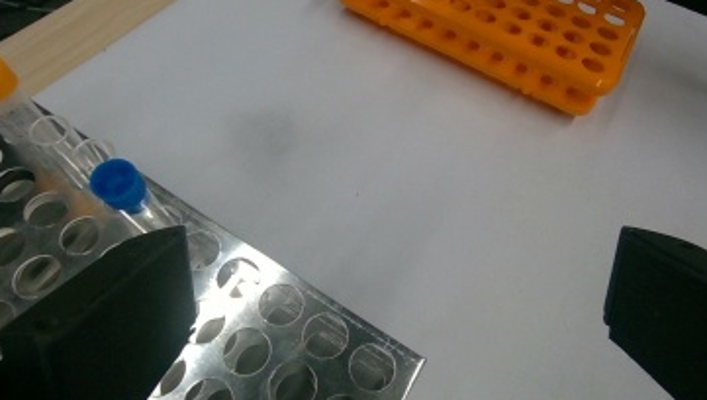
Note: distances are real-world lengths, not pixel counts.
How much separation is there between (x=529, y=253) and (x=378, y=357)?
159 mm

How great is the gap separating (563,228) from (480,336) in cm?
10.5

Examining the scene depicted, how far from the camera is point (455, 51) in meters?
0.36

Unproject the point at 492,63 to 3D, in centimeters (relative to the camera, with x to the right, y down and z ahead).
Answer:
(11.5, -11.3, 35.2)

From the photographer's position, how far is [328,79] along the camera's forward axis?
1.162 feet

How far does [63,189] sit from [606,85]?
0.35m

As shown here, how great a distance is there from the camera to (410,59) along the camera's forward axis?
1.226 ft

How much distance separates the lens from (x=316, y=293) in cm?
18.9

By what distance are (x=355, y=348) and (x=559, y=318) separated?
0.521 feet

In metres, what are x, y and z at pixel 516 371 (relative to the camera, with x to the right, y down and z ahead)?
(0.097, 0.102, 0.248)

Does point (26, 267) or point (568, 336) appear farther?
point (568, 336)

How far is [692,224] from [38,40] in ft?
1.83

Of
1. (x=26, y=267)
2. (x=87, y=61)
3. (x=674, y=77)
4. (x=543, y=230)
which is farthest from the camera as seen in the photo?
(x=674, y=77)

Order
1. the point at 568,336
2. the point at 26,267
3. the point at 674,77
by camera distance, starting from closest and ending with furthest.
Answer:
the point at 26,267 → the point at 568,336 → the point at 674,77

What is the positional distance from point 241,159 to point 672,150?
0.34 meters

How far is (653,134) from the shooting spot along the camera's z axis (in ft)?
1.15

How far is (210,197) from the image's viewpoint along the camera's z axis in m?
0.29

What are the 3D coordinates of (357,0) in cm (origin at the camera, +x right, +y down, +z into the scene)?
(0.4, -17.5, 37.8)

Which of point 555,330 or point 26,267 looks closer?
point 26,267

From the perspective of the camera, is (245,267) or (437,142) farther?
(437,142)

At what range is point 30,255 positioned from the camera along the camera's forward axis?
0.19 metres

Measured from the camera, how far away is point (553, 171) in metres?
0.33

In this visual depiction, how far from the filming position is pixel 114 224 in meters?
0.20
